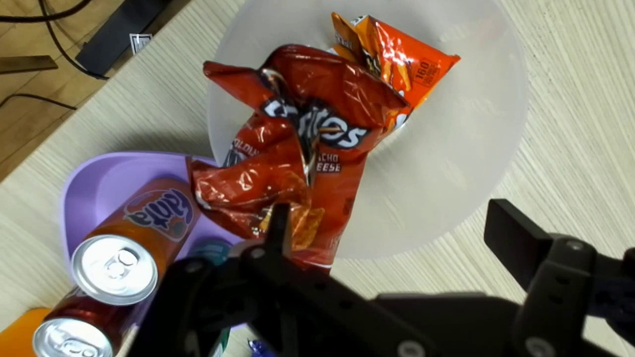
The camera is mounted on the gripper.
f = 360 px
depth reading for the surface at (x=41, y=45): 97 centimeters.
depth reading for the surface at (x=108, y=240): 23 centimeters.
depth reading for the surface at (x=572, y=58): 30 centimeters.
depth reading for the surface at (x=65, y=266): 36 centimeters.
depth reading for the surface at (x=108, y=281): 24 centimeters.
